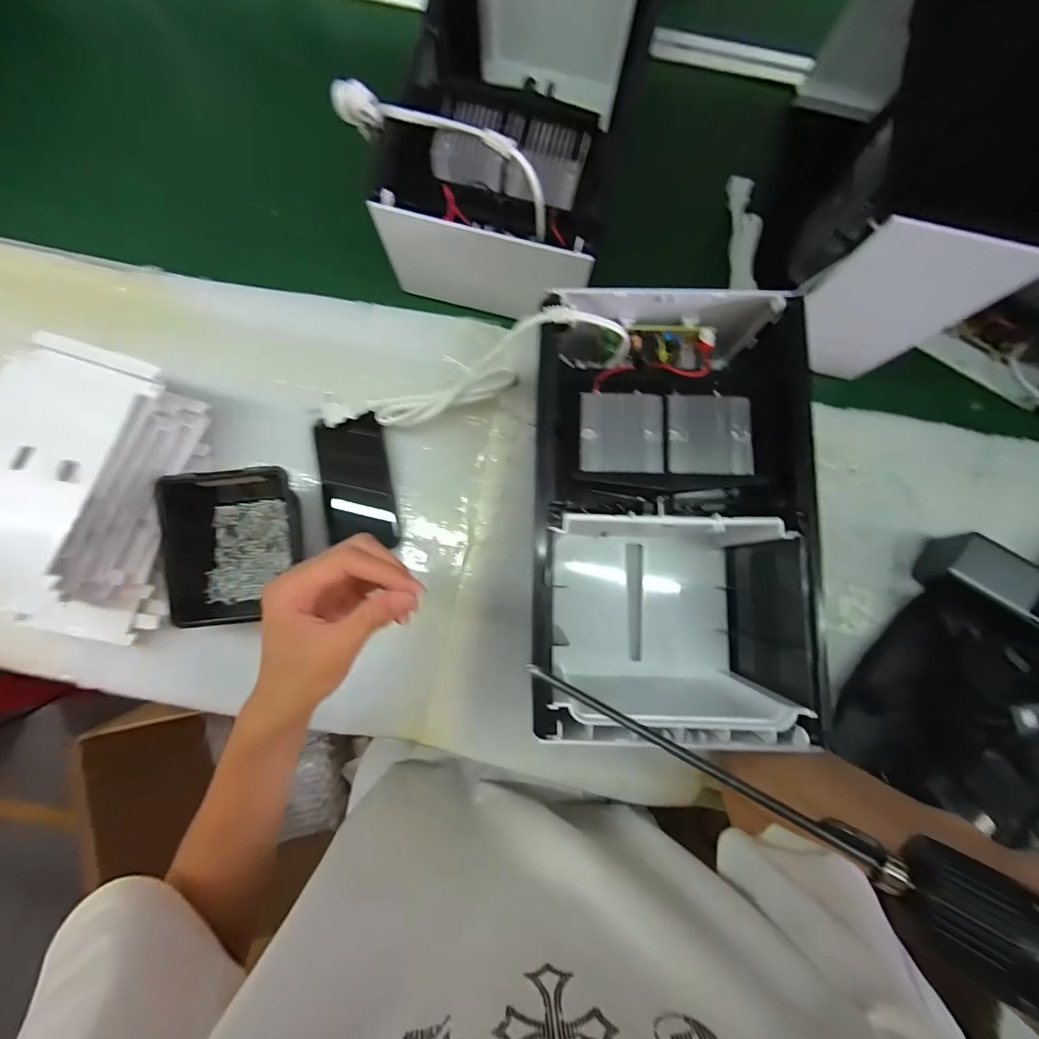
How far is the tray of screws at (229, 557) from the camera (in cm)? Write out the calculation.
Opposite edges: (229, 470), (229, 624)
True size: about 14.8 cm
Apparent size = 624 - 470 = 154 px
Focal length: about 440 px
Depth = focal length * true size / apparent size = 440 * 14.8 / 154 = 42.3 cm
